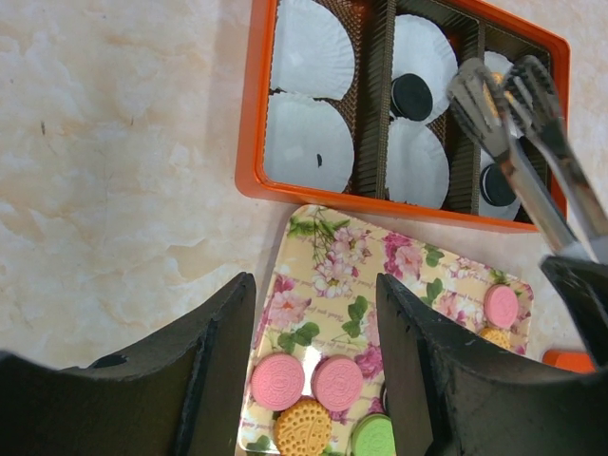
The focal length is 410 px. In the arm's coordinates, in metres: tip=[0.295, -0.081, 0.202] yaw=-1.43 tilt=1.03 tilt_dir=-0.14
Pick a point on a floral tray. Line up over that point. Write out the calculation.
Floral tray: pixel (336, 249)
Where the gripper would land: (212, 274)
Offset right in the image ≈ 0.107 m
Offset up in the image ≈ 0.021 m
Image right, in the arm's axes = (cos(yaw), sin(yaw)) = (cos(-1.43), sin(-1.43)) = (0.140, -0.990)
Image up, in the arm's axes = (-sin(yaw), cos(yaw)) = (0.990, 0.140)
Move = offset right × image right + offset up × image up = 0.107 × (0.140, -0.990) + 0.021 × (0.990, 0.140) = (0.036, -0.103) m
Target = tip + move = (0.295, -0.081) + (0.036, -0.103) = (0.331, -0.184) m
Length of the move = √(0.036² + (-0.103)²) = 0.109 m
Lined up to begin with (within 0.02 m)? 0.109 ≥ 0.02, so no
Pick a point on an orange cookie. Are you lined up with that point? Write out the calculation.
Orange cookie: pixel (303, 422)
Where the gripper would land: (212, 274)
Offset right in the image ≈ 0.074 m
Offset up in the image ≈ -0.119 m
Image right, in the arm's axes = (cos(yaw), sin(yaw)) = (cos(-1.43), sin(-1.43)) = (0.140, -0.990)
Image up, in the arm's axes = (-sin(yaw), cos(yaw)) = (0.990, 0.140)
Move = offset right × image right + offset up × image up = 0.074 × (0.140, -0.990) + (-0.119) × (0.990, 0.140) = (-0.107, -0.090) m
Target = tip + move = (0.295, -0.081) + (-0.107, -0.090) = (0.188, -0.171) m
Length of the move = √((-0.107)² + (-0.090)²) = 0.140 m
Lined up (within 0.02 m)? 0.140 ≥ 0.02, so no
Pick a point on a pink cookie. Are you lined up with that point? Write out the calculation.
Pink cookie: pixel (278, 375)
Where the gripper would land: (212, 274)
Offset right in the image ≈ 0.054 m
Offset up in the image ≈ -0.080 m
Image right, in the arm's axes = (cos(yaw), sin(yaw)) = (cos(-1.43), sin(-1.43)) = (0.140, -0.990)
Image up, in the arm's axes = (-sin(yaw), cos(yaw)) = (0.990, 0.140)
Move = offset right × image right + offset up × image up = 0.054 × (0.140, -0.990) + (-0.080) × (0.990, 0.140) = (-0.072, -0.065) m
Target = tip + move = (0.295, -0.081) + (-0.072, -0.065) = (0.223, -0.146) m
Length of the move = √((-0.072)² + (-0.065)²) = 0.097 m
Lined up (within 0.02 m)? 0.097 ≥ 0.02, so no
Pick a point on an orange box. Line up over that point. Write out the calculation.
Orange box: pixel (256, 185)
Where the gripper would land: (212, 274)
Offset right in the image ≈ 0.021 m
Offset up in the image ≈ 0.063 m
Image right, in the arm's axes = (cos(yaw), sin(yaw)) = (cos(-1.43), sin(-1.43)) = (0.140, -0.990)
Image up, in the arm's axes = (-sin(yaw), cos(yaw)) = (0.990, 0.140)
Move = offset right × image right + offset up × image up = 0.021 × (0.140, -0.990) + 0.063 × (0.990, 0.140) = (0.065, -0.012) m
Target = tip + move = (0.295, -0.081) + (0.065, -0.012) = (0.360, -0.093) m
Length of the move = √(0.065² + (-0.012)²) = 0.066 m
Lined up to begin with (within 0.02 m)? 0.066 ≥ 0.02, so no
